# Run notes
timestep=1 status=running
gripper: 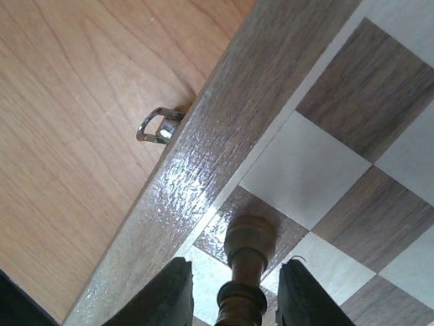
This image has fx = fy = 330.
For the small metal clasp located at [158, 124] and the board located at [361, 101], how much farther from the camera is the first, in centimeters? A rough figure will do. 3 centimeters.
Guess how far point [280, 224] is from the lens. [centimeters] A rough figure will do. 11 centimeters.
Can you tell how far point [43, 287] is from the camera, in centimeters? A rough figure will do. 18 centimeters.
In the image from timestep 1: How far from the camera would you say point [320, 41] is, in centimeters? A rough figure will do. 9 centimeters.
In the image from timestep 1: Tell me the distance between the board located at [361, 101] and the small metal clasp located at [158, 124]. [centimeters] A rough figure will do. 7 centimeters.
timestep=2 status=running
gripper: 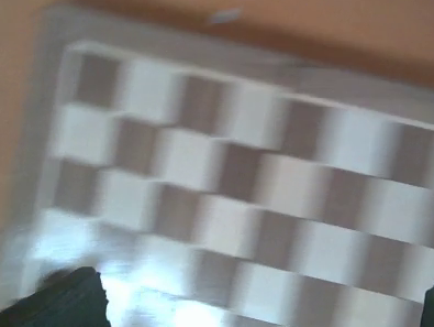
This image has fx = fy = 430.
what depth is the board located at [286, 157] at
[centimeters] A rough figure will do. 23 centimeters.
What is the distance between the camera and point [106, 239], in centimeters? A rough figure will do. 25 centimeters.
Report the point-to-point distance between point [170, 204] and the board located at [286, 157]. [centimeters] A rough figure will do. 7 centimeters.
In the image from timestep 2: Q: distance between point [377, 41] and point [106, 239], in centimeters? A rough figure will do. 19 centimeters.
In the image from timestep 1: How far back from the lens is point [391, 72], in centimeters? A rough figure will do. 9 centimeters.
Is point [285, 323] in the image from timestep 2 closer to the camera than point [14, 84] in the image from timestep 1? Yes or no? No.
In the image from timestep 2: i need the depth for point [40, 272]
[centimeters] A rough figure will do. 26 centimeters.
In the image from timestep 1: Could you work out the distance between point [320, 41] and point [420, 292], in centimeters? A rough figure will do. 9 centimeters.
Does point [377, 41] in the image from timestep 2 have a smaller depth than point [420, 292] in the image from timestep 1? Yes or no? No.
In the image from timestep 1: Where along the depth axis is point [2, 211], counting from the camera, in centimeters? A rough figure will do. 16 centimeters.
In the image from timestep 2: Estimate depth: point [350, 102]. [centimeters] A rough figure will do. 22 centimeters.
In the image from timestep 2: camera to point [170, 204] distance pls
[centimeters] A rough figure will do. 24 centimeters.
